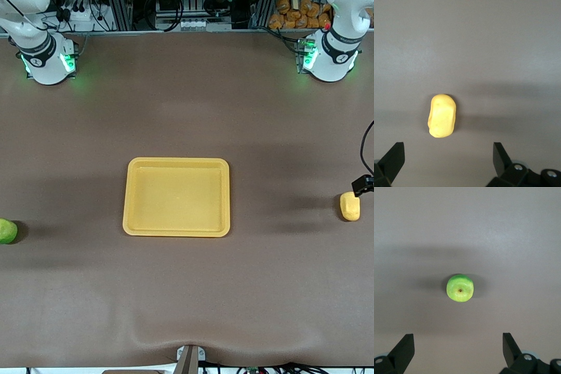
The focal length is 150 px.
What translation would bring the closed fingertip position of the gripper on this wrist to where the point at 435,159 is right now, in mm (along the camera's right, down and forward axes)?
(-55, 92, 188)

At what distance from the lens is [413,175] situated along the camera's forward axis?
353mm

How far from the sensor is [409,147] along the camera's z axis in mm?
345

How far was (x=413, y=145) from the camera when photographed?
34.5cm

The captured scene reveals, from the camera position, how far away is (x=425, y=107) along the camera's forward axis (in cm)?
33.6

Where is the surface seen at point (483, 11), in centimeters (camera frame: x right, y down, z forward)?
(3.4, -17.2, 31.9)

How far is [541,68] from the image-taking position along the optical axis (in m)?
0.338

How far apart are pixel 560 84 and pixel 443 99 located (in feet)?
0.855

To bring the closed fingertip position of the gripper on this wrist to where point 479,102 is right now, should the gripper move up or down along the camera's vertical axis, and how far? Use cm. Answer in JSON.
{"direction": "up", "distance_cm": 4.3}

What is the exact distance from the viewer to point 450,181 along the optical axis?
358 mm

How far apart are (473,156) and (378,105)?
24.9 cm

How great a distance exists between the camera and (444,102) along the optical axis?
279mm

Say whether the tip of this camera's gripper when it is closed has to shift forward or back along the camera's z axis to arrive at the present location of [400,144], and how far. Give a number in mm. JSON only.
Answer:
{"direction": "back", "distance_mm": 23}

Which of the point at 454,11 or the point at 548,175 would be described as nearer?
the point at 548,175

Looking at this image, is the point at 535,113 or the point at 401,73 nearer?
the point at 401,73

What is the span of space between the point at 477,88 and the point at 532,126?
6.01 inches

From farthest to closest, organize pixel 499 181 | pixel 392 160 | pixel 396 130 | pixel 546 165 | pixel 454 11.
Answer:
pixel 546 165 > pixel 396 130 > pixel 454 11 > pixel 392 160 > pixel 499 181

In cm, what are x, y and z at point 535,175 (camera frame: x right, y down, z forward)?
(4.6, 5.7, 10.5)

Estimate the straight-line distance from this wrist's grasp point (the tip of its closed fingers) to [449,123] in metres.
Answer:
0.125

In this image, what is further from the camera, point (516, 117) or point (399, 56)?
point (516, 117)

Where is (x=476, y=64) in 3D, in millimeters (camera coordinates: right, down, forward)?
(19, -64, 331)

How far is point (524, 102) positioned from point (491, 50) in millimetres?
136

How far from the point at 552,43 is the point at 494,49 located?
0.124 metres

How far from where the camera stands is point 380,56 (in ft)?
1.051

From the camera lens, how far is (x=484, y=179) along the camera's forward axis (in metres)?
0.360

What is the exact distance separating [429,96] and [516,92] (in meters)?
0.194

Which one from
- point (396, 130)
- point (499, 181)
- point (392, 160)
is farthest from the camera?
point (396, 130)
